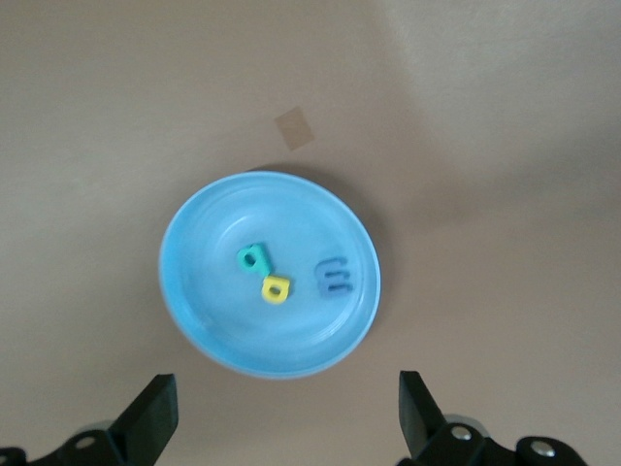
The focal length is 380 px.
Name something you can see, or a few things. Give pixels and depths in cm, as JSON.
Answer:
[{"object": "blue plate", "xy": [210, 310], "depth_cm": 36.7}]

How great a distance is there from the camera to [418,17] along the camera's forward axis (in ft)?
0.912

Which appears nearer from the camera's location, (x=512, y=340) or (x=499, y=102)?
(x=499, y=102)

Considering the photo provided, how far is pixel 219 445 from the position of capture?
432 mm

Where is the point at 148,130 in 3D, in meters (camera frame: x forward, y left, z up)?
(0.324, 0.143, 0.092)

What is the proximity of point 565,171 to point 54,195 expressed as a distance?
45.2cm

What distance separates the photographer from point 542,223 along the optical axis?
0.316 metres

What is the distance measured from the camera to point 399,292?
1.147ft

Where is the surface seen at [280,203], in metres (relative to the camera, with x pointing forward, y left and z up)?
(0.324, 0.028, 0.029)

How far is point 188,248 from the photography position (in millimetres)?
343

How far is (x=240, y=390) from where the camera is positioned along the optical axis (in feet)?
1.327

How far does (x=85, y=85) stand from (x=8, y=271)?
215 mm

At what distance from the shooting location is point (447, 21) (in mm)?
277

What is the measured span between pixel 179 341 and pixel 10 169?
22.8cm

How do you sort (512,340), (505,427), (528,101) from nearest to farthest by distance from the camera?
(528,101) → (512,340) → (505,427)

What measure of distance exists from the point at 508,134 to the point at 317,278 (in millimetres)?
199

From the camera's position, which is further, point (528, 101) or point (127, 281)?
point (127, 281)

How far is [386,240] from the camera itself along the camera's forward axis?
1.098 feet
